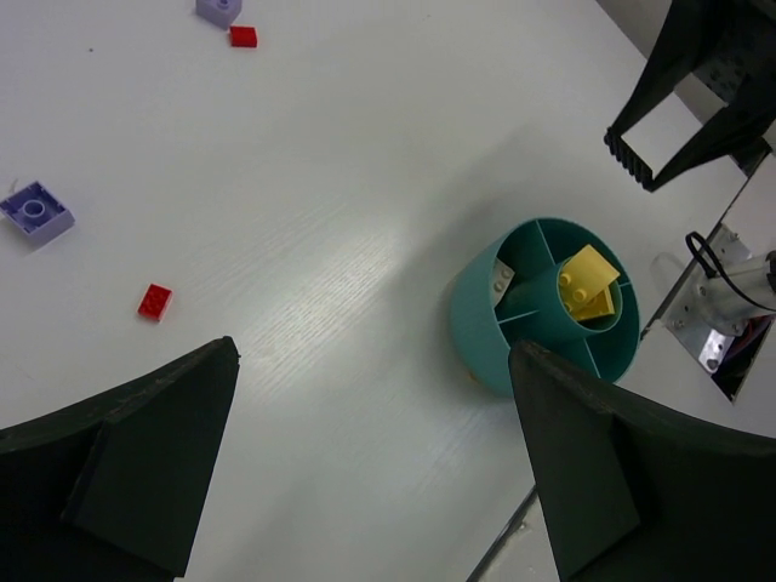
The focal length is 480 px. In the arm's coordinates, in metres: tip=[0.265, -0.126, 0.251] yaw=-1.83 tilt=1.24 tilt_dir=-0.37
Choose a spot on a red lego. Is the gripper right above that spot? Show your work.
Red lego: pixel (152, 308)
Where the gripper would land: (287, 420)
Error right in the image ≈ -0.107 m
Error up in the image ≈ 0.078 m
Image right, in the arm's axes = (cos(yaw), sin(yaw)) = (cos(-1.83), sin(-1.83)) = (-0.256, -0.967)
Image up, in the arm's axes = (-sin(yaw), cos(yaw)) = (0.967, -0.256)
Move = error right × image right + error up × image up = -0.107 × (-0.256, -0.967) + 0.078 × (0.967, -0.256) = (0.103, 0.084) m
New position = tip + move = (0.265, -0.126) + (0.103, 0.084) = (0.368, -0.042) m
Distance to move = √(0.103² + 0.084²) = 0.133 m
Lined up (within 0.02 m)? 0.133 ≥ 0.02, so no
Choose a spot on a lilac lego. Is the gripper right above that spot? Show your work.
Lilac lego: pixel (36, 212)
Where the gripper would land: (287, 420)
Error right in the image ≈ -0.193 m
Error up in the image ≈ 0.143 m
Image right, in the arm's axes = (cos(yaw), sin(yaw)) = (cos(-1.83), sin(-1.83)) = (-0.256, -0.967)
Image up, in the arm's axes = (-sin(yaw), cos(yaw)) = (0.967, -0.256)
Move = error right × image right + error up × image up = -0.193 × (-0.256, -0.967) + 0.143 × (0.967, -0.256) = (0.188, 0.150) m
New position = tip + move = (0.265, -0.126) + (0.188, 0.150) = (0.453, 0.024) m
Distance to move = √(0.188² + 0.150²) = 0.241 m
Lined up (within 0.02 m)? 0.241 ≥ 0.02, so no
